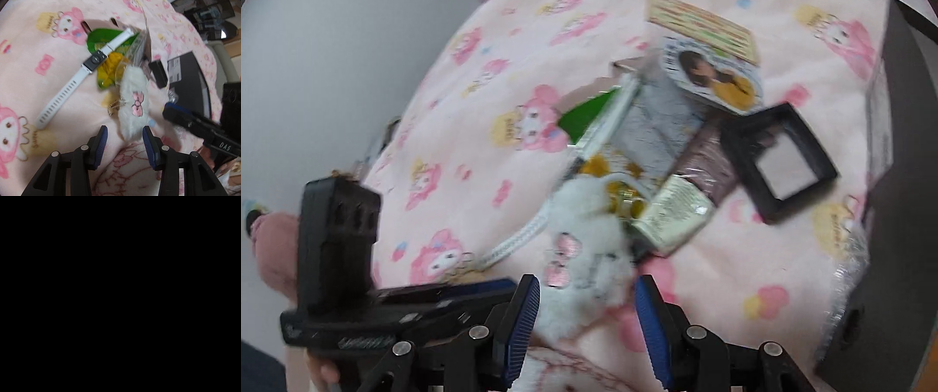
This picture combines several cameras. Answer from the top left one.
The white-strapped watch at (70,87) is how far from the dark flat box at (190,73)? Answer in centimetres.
30.5 cm
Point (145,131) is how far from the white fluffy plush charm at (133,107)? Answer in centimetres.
3.8 cm
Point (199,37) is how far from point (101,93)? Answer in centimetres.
110.8 cm
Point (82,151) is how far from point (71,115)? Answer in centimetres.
6.0 cm
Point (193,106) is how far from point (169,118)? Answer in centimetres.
16.1 cm
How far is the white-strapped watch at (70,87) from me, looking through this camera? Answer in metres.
0.127 m
